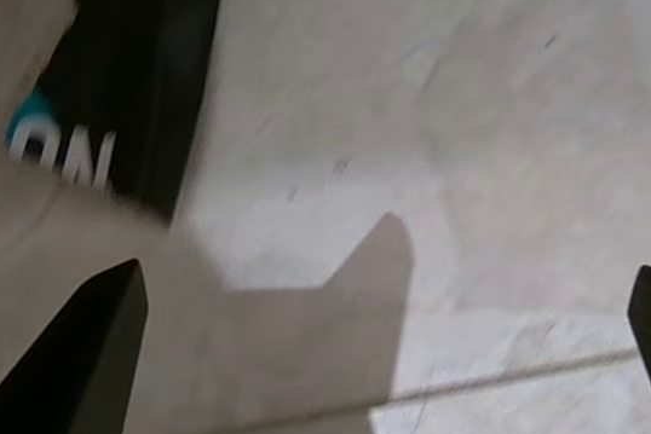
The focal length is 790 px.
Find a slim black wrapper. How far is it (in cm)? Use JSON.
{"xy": [105, 120], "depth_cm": 17.0}
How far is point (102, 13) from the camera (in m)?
0.172
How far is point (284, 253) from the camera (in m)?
0.190
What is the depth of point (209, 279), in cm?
18.6
